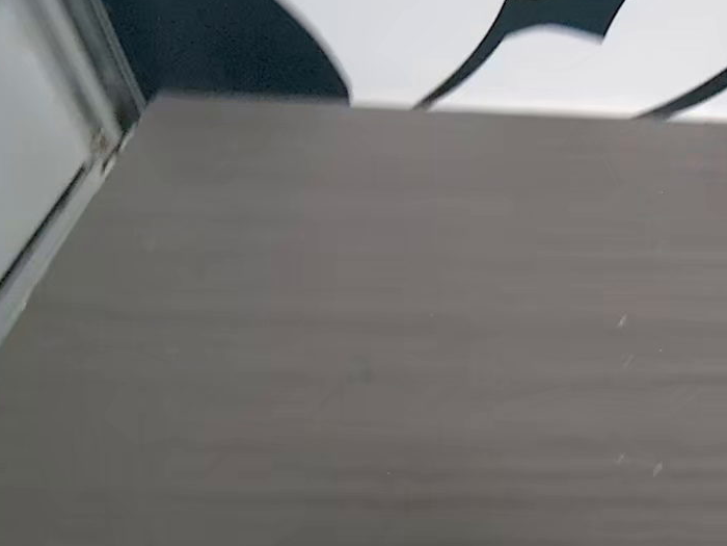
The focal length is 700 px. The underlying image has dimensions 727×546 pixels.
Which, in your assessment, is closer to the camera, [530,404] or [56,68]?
[530,404]

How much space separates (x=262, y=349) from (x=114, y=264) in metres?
0.10

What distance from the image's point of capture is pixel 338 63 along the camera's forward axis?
0.48 m

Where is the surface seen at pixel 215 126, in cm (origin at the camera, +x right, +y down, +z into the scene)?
(-7.9, -8.0, 45.6)

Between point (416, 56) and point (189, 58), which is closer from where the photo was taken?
point (416, 56)

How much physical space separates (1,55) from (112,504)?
0.28m

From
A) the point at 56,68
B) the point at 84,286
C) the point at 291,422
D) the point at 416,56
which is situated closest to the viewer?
the point at 291,422

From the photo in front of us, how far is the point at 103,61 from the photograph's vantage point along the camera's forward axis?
50.9cm

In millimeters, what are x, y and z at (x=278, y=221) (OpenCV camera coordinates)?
(-38, -25, 390)

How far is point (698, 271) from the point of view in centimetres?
31.7

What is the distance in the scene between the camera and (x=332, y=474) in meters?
0.28

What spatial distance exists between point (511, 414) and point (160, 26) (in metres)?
0.34

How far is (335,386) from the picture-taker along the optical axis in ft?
1.02

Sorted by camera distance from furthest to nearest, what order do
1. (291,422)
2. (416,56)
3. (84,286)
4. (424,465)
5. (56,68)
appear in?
1. (56,68)
2. (416,56)
3. (84,286)
4. (291,422)
5. (424,465)

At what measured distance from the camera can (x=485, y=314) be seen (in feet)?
1.06

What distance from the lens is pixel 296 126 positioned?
0.45 metres

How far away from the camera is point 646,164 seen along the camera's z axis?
0.38 meters

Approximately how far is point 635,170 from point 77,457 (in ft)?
0.97

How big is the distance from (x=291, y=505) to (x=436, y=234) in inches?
5.91

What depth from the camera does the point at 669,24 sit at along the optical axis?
0.41m

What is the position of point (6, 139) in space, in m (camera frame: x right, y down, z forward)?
(-0.190, -0.068, 0.473)

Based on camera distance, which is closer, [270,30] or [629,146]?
[629,146]

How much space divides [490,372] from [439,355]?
0.03 meters
